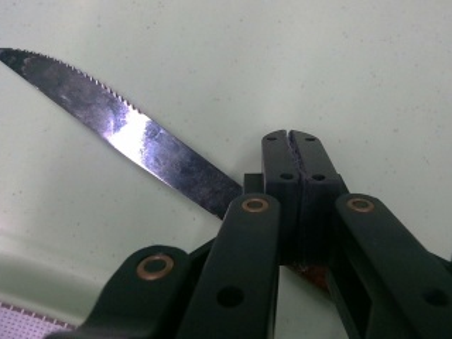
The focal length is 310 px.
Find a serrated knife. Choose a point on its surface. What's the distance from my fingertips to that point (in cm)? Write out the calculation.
Where the fingertips would meet: pixel (294, 175), depth ≈ 11.2 cm
Serrated knife: pixel (116, 127), depth ≈ 10.6 cm
Ahead = object depth − fingertip depth = 10.6 − 11.2 = -0.6 cm
Right of the fingertips ≈ -6.2 cm
Down from the fingertips ≈ -1.7 cm
Straight-line distance = √(ahead² + right² + down²) = √((-0.6)² + (-6.2)² + (-1.7)²) = 6.5 cm
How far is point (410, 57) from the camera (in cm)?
11.8
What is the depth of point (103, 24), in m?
0.11
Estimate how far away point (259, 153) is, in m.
0.11
